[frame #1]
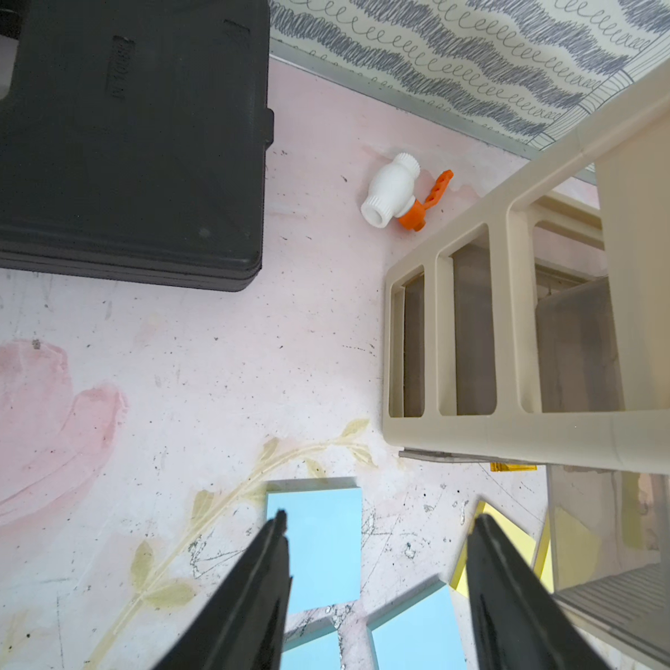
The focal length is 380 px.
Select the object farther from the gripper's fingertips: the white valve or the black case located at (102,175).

white valve

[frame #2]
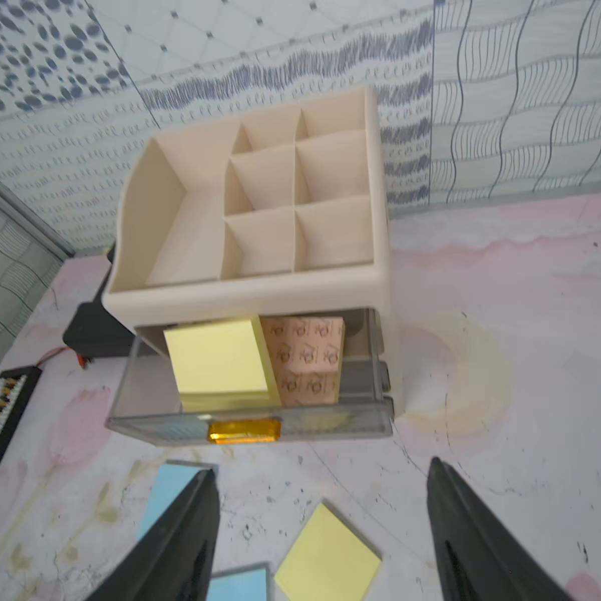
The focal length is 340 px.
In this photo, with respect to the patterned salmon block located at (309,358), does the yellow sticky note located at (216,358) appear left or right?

left

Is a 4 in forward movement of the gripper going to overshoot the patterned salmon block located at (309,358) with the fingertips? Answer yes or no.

No.

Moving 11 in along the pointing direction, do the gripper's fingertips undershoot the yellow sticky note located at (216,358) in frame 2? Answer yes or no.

No.

